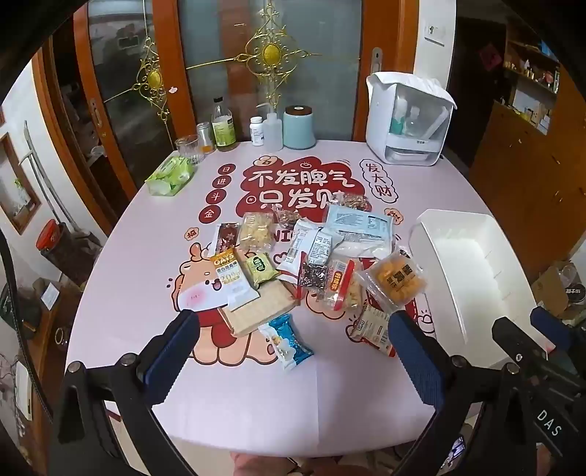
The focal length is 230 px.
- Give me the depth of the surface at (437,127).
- approx. 21.2 inches
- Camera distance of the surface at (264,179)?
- approx. 23.3 inches
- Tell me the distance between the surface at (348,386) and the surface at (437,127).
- approx. 29.7 inches
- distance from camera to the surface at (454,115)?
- approx. 83.4 inches
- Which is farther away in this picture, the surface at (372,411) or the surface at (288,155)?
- the surface at (288,155)
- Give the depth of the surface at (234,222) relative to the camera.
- approx. 19.3 inches
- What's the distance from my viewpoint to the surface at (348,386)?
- approx. 11.0 inches
